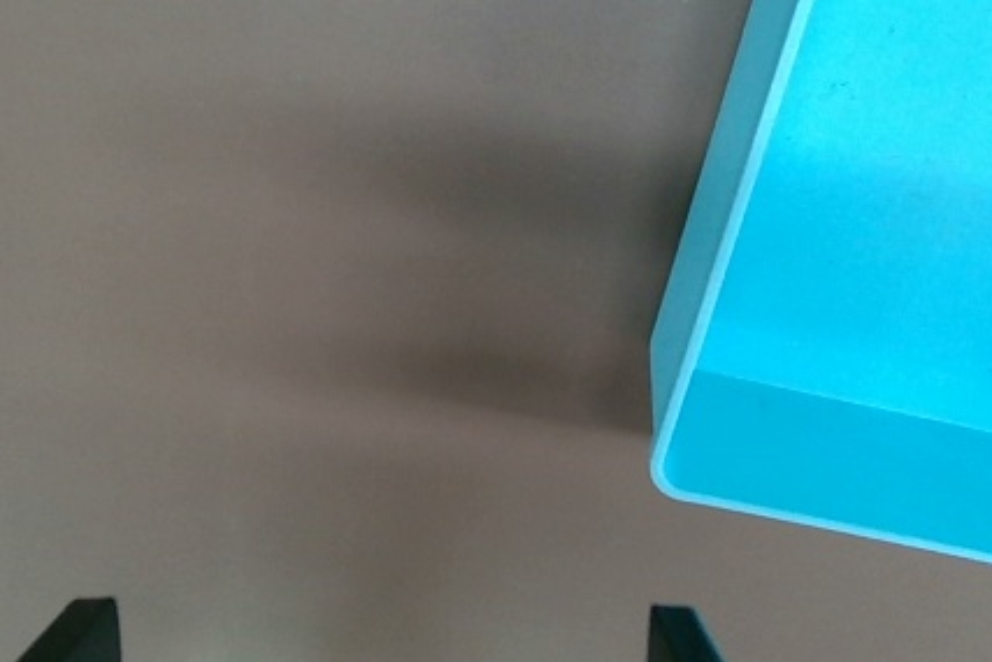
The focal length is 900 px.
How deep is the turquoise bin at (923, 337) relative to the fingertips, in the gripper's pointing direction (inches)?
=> 9.5 inches.
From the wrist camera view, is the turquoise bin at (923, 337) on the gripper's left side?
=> No.
